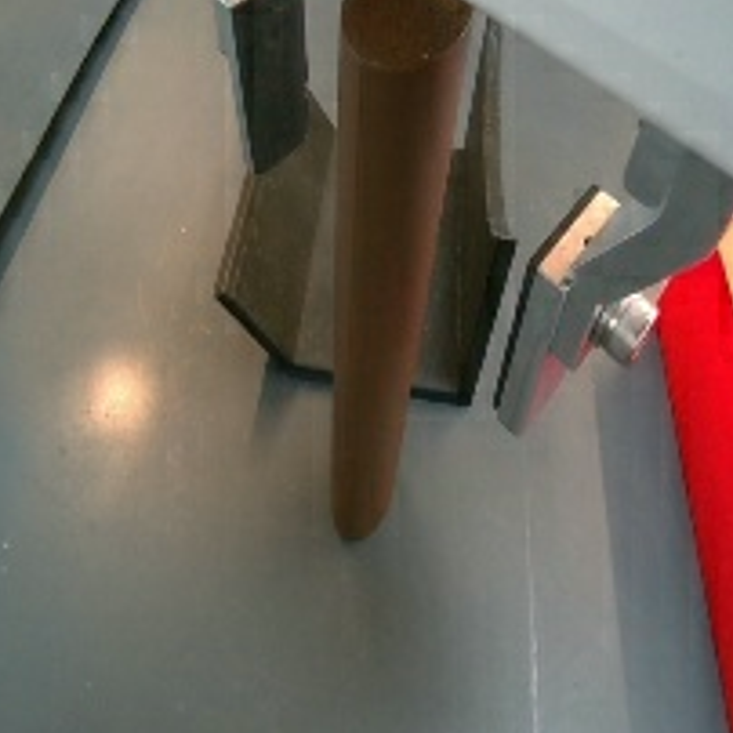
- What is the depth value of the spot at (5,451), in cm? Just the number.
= 22.1
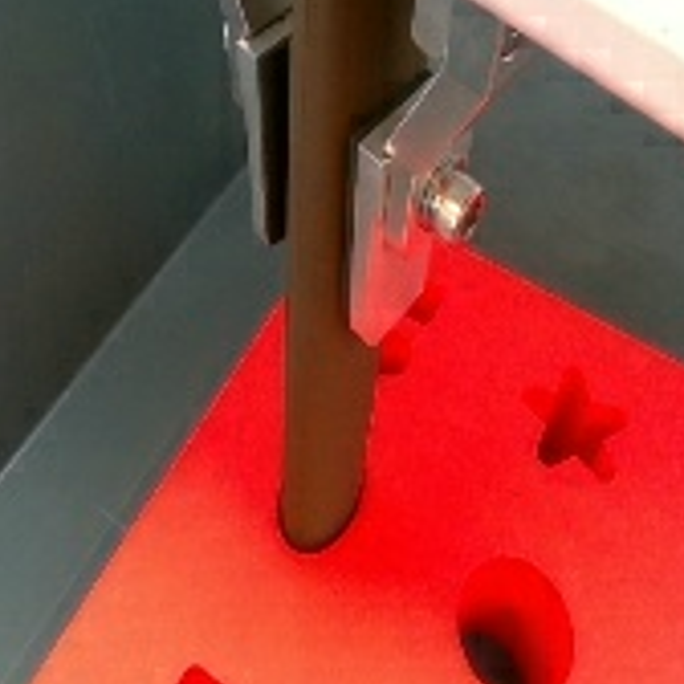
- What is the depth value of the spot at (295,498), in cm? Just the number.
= 19.5
